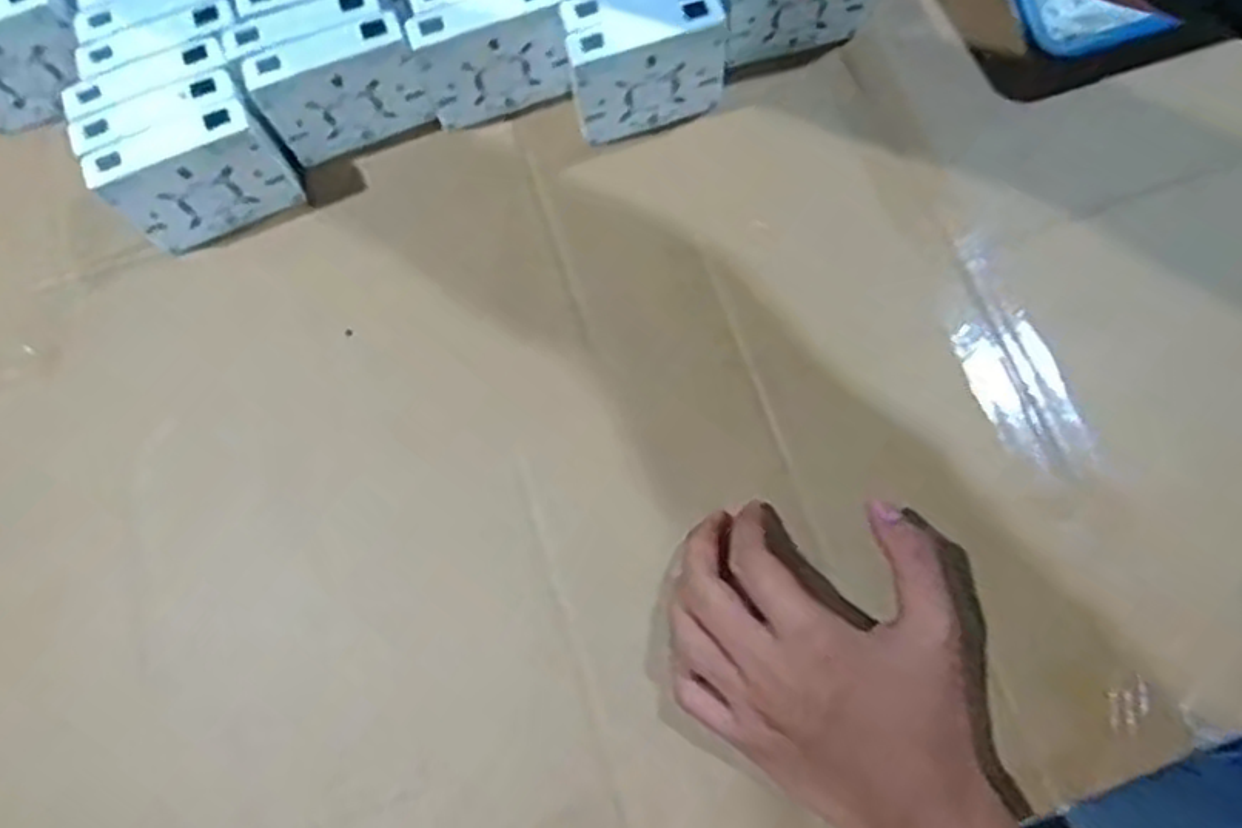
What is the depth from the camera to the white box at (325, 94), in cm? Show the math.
Opposite edges: (255, 109), (410, 48)
Real size across the view ≈ 9.5 cm
Size in the image = √((410 − 255)² + (109 − 48)²) = 167 px
Focal length ≈ 940 px
Depth = focal length × real size ÷ size in the image = 940 × 9.5 ÷ 167 = 53.5 cm
